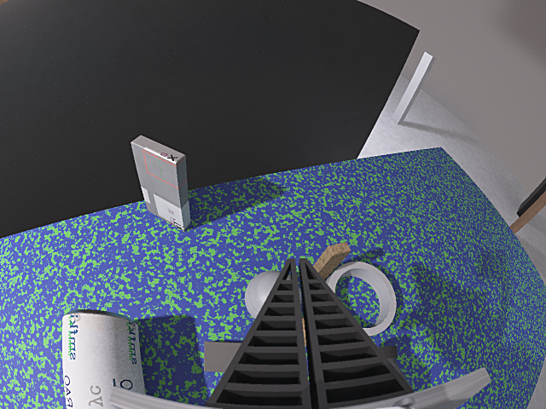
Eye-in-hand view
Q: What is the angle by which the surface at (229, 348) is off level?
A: 0°
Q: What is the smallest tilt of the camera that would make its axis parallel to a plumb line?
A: 41°
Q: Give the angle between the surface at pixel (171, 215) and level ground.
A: 90°
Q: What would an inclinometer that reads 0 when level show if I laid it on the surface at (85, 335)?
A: 5°
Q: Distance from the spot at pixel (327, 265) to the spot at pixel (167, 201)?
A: 187mm
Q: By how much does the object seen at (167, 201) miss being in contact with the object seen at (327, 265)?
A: 157mm
